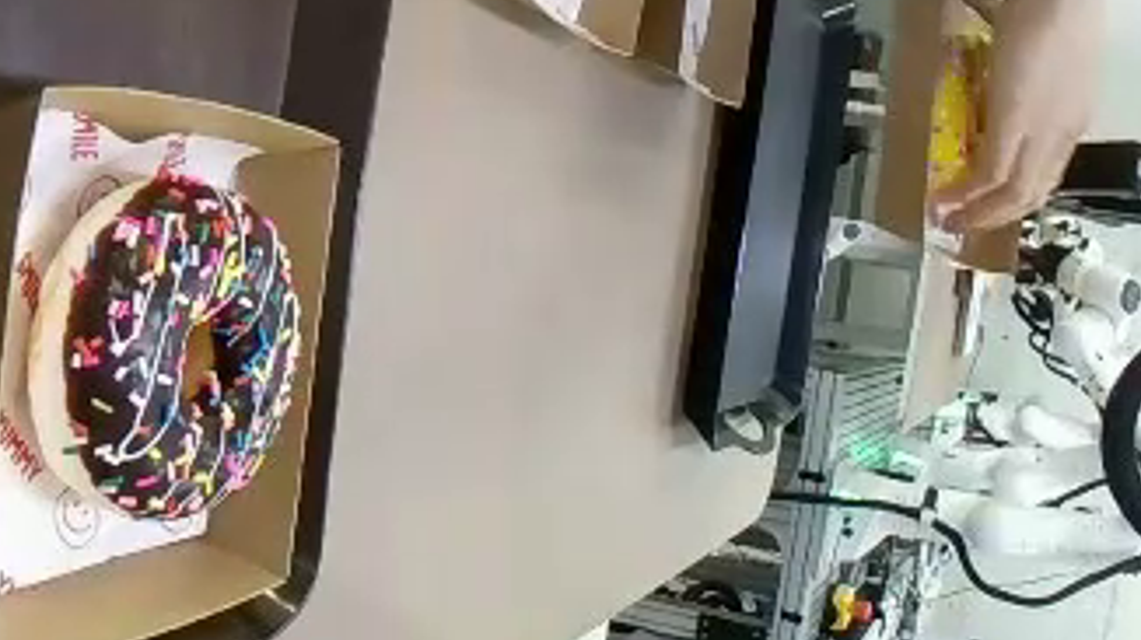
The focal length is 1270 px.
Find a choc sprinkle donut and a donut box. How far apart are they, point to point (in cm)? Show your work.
Choc sprinkle donut: pixel (169, 260), depth: about 30.8 cm
Donut box: pixel (68, 561), depth: about 33.9 cm
Offset in the image plane: about 9.3 cm
Depth offset = 33.9 - 30.8 = 3.1 cm
Straight-line distance = sqrt(offset in the image plane^2 + depth offset^2) = sqrt(9.3^2 + 3.1^2) = 9.8 cm
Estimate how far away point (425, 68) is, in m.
0.49
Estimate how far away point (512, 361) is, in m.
0.61
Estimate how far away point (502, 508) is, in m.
0.63
